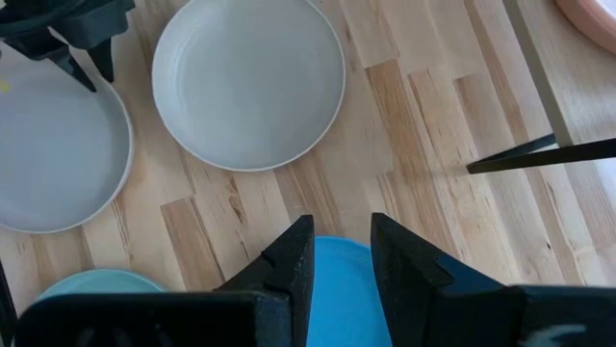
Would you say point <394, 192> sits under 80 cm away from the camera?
Yes
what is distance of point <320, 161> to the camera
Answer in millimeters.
Around 349 mm.
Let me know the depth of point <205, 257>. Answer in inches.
The depth is 13.5 in.
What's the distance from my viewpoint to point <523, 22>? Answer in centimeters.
Estimated at 20.7 cm.
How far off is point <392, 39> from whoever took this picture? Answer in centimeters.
The camera is 35.4 cm from point <392, 39>.
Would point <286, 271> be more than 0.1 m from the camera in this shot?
No
